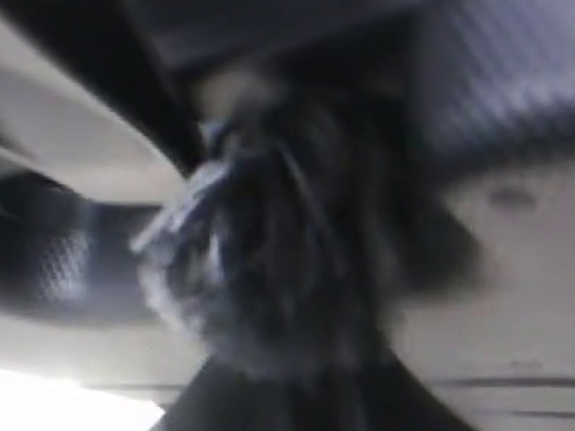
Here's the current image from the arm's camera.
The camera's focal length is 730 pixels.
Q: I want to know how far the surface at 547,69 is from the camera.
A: about 0.078 metres
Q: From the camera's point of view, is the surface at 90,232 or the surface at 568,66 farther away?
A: the surface at 90,232
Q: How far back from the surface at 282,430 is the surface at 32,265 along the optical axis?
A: about 0.079 metres
